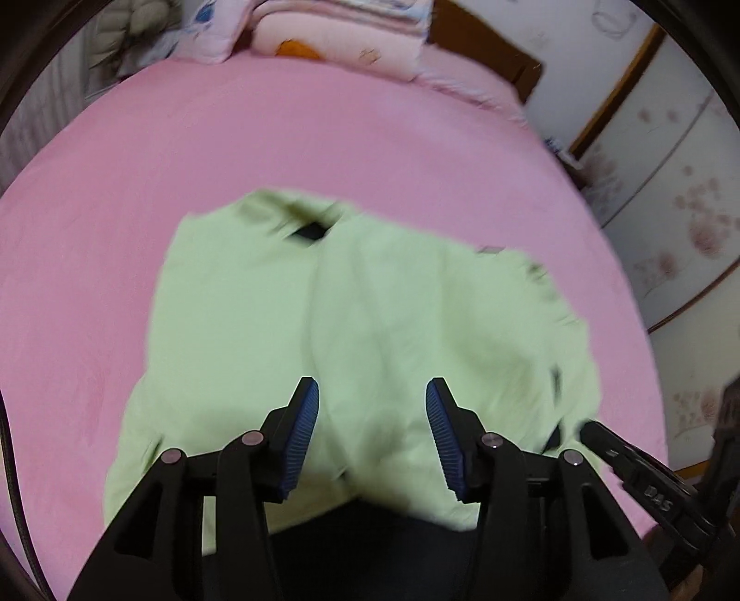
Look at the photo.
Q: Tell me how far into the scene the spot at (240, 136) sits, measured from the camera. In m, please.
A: The depth is 0.408 m.
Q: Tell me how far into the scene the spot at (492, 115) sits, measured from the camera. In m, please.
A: The depth is 0.983 m.
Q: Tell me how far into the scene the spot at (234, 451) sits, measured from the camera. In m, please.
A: The depth is 0.071 m.
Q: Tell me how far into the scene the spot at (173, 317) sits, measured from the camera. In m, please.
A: The depth is 0.226 m.
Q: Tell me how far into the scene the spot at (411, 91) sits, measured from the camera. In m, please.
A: The depth is 0.797 m.
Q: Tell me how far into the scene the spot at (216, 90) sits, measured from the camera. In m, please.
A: The depth is 0.491 m.
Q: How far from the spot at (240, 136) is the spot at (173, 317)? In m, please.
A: About 0.378 m, straight-line.
